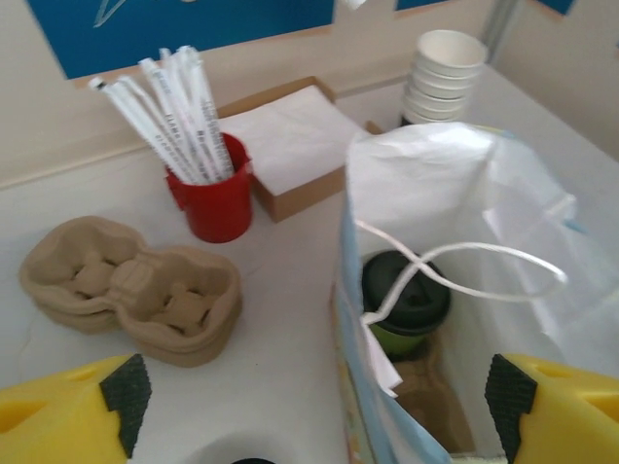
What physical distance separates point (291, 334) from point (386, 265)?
15.4 centimetres

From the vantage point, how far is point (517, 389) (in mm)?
81

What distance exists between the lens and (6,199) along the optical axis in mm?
550

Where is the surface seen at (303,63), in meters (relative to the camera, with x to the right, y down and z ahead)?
(-0.011, -0.297, 0.671)

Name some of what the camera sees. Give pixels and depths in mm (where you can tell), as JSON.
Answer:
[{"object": "white paper bag", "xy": [436, 183], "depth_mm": 314}, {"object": "takeout coffee", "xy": [407, 294], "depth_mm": 346}, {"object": "white cord handle", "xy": [455, 265]}]

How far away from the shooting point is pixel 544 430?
0.072 meters

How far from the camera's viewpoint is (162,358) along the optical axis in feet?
1.230

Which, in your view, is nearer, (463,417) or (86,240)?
(463,417)

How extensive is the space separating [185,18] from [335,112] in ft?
0.854

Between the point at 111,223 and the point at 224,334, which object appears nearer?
the point at 224,334

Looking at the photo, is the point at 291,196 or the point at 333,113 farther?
the point at 333,113

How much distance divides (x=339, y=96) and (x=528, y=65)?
0.408 m

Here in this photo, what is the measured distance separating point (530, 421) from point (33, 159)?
694mm

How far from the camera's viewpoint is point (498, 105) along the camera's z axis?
0.739 meters

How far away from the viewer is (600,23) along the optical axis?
2.139ft

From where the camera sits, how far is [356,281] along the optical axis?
207 millimetres

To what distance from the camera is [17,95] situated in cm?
50.1

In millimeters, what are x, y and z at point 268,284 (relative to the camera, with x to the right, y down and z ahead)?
(-52, 67, 487)
